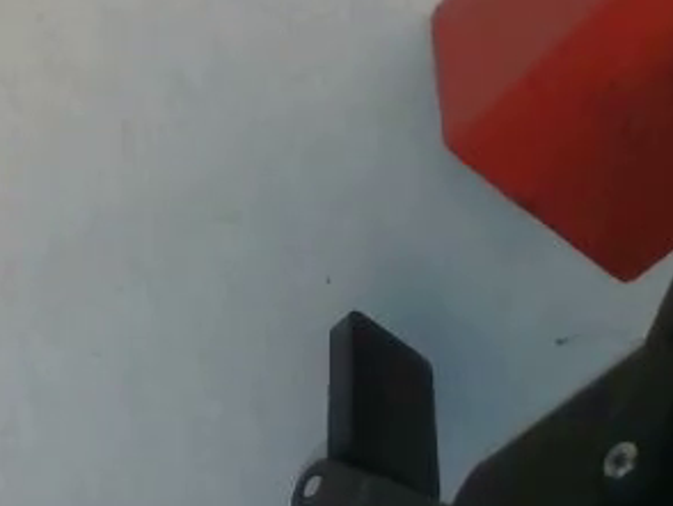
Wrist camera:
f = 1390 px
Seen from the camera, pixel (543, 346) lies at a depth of 13.2 in.
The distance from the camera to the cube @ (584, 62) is 9.1 in.
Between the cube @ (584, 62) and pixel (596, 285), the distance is 4.0 in.
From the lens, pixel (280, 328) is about 13.0 in away.
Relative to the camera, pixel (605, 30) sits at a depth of 9.0 in.
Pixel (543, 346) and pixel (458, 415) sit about 1.2 in from each other.
